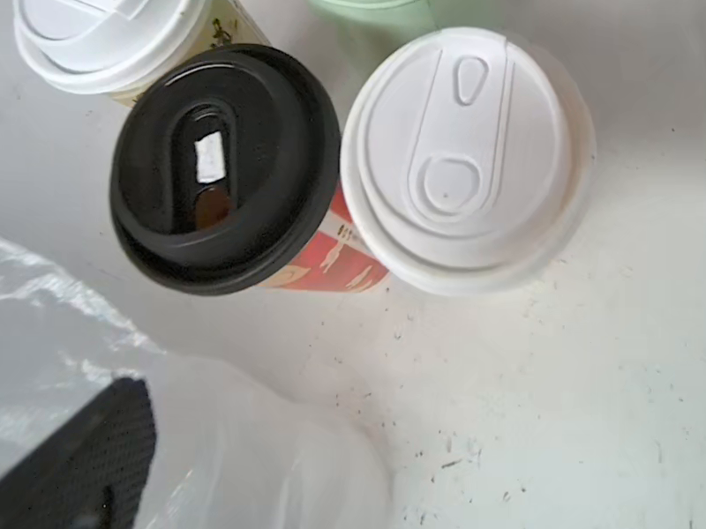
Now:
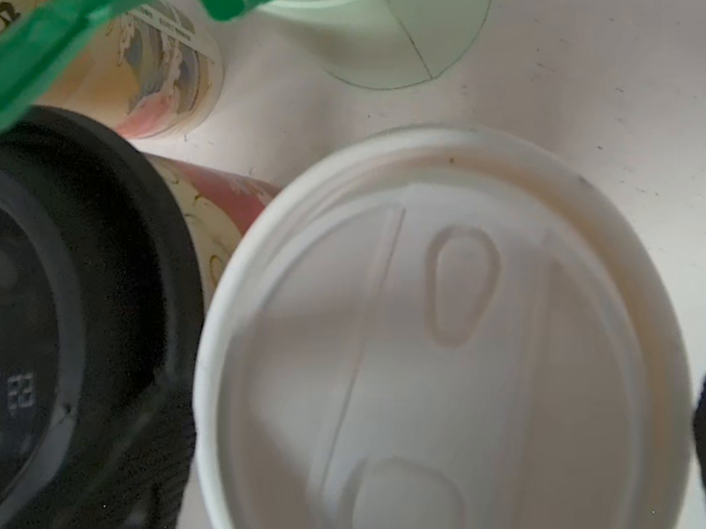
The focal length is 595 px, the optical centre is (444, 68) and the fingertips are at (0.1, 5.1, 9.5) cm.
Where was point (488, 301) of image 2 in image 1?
[483, 85]
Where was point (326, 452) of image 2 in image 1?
[410, 157]
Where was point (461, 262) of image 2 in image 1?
[469, 70]
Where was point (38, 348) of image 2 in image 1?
[268, 132]
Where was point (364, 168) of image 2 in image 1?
[420, 41]
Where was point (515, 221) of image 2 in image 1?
[495, 48]
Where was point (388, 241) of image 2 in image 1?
[435, 64]
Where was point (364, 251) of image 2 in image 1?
[423, 70]
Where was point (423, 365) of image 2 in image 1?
[453, 115]
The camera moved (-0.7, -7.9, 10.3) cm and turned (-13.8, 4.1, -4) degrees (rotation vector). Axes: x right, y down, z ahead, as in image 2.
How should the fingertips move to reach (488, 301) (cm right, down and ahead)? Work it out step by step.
Same point in image 1: (483, 85)
Lens distortion: small
Corrected for the turn = (483, 85) rotated by (13.8, -4.1, 4) degrees = (444, -59)
Shift in y = -59 − 301 = -360 px
Pixels from centre = -59 − 68 = -127 px
Depth = (focal length × move down − pixels from centre × move ahead) / shift = (595 × (-7.9) − (-127) × 10.3) / (-360) = (-4700.5 − (-1308.1)) / (-360) = -3392.4 / (-360) = 9.4 cm
Right of the camera ≈ 0.7 cm
Down from the camera ≈ 3.4 cm
Offset = (right, down, depth) − fingertips = (0.7, 3.4, 9.4) − (0.1, 5.1, 9.5) = (0.6, -1.7, -0.1) cm
If I closed now, would that point be between the fingertips? maybe
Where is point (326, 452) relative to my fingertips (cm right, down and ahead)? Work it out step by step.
Same point in image 1: (410, 157)
Lens distortion: small
Corrected for the turn = (410, 157) rotated by (13.8, -4.1, 4) degrees = (366, 9)
Shift in y = 9 − 452 = -443 px
Pixels from centre = 9 − 68 = -59 px
Depth = (focal length × move down − pixels from centre × move ahead) / shift = (595 × (-7.9) − (-59) × 10.3) / (-443) = (-4700.5 − (-607.7)) / (-443) = -4092.8 / (-443) = 9.2 cm
Right of the camera ≈ -1.8 cm
Down from the camera ≈ 5.6 cm
Offset = (right, down, depth) − fingertips = (-1.8, 5.6, 9.2) − (0.1, 5.1, 9.5) = (-1.9, 0.5, -0.3) cm
If I closed now, would that point be between the fingertips? yes
